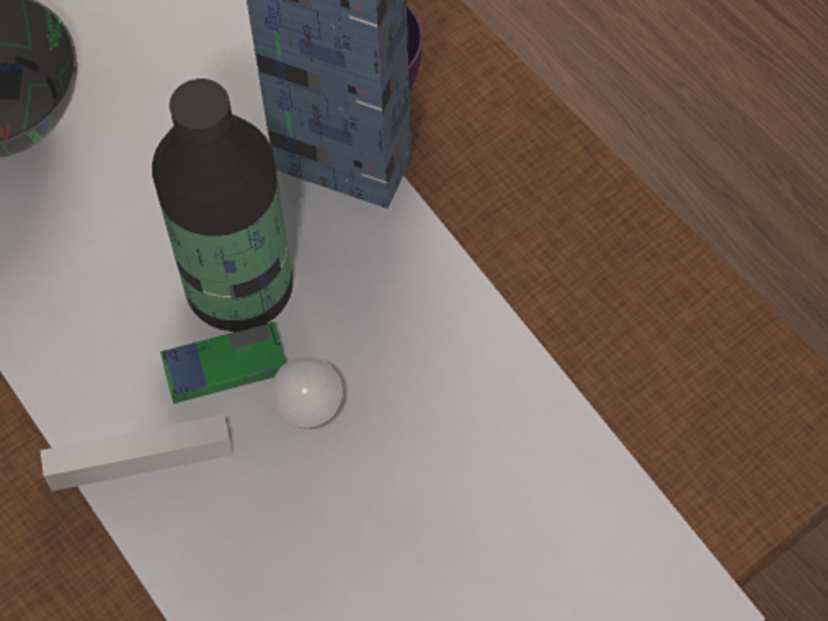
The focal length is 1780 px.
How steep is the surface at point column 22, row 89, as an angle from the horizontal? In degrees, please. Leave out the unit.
0
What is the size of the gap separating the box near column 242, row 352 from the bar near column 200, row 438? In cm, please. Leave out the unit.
2.3
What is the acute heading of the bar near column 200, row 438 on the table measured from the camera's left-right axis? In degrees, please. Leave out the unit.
12
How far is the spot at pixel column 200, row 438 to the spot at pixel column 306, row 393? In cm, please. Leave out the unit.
6.5
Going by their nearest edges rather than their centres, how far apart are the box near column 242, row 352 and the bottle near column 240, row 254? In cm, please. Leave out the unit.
0.4
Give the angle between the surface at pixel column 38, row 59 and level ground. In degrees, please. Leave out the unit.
53
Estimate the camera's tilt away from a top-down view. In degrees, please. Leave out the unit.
27
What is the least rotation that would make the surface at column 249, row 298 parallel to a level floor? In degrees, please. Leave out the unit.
90
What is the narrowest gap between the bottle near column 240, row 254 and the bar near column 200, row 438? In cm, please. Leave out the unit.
6.3
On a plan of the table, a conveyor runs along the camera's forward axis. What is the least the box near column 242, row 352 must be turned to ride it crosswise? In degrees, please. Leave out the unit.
16
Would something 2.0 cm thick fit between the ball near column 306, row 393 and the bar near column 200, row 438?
Yep
